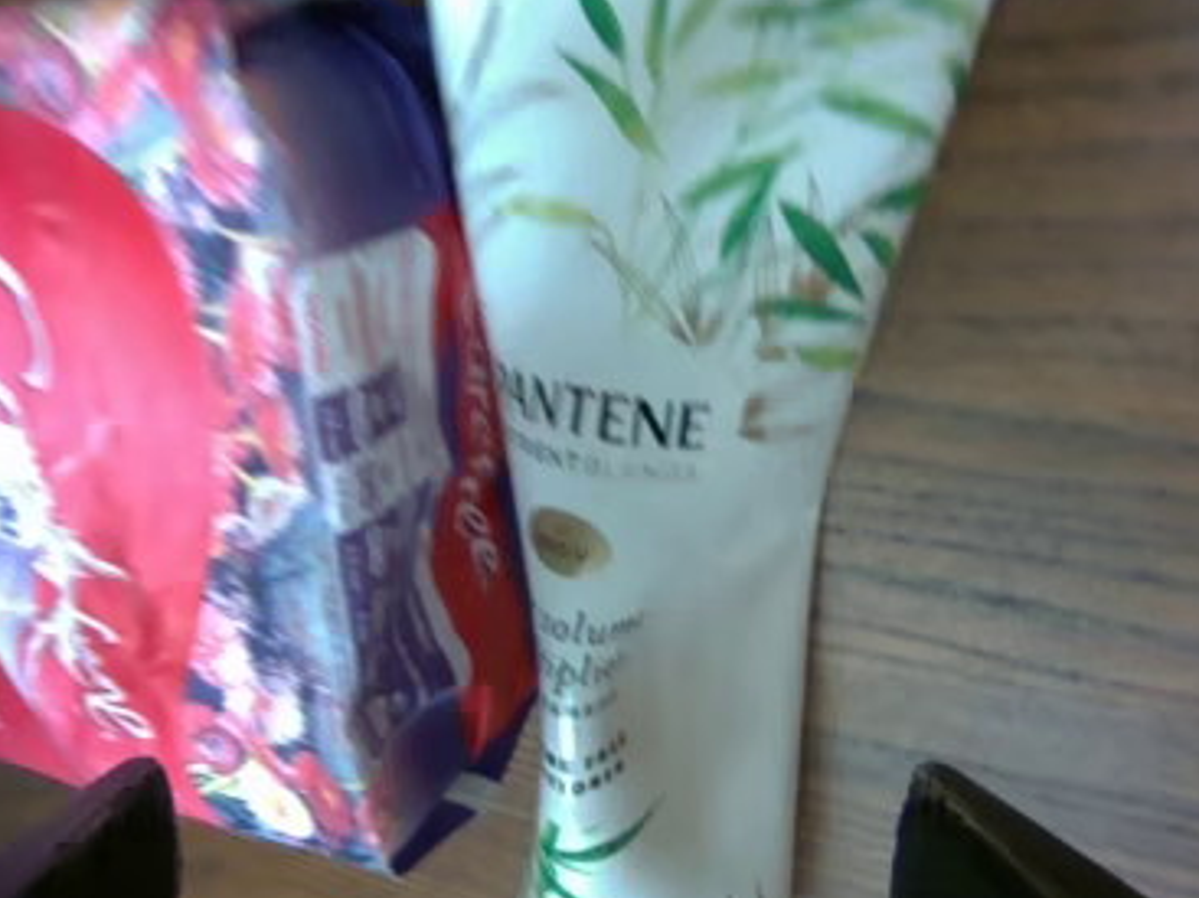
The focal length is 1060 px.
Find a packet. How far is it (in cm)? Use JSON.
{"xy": [86, 204], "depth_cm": 12.8}
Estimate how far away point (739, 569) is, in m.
0.140
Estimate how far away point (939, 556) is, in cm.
16.5
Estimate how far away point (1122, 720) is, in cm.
16.4
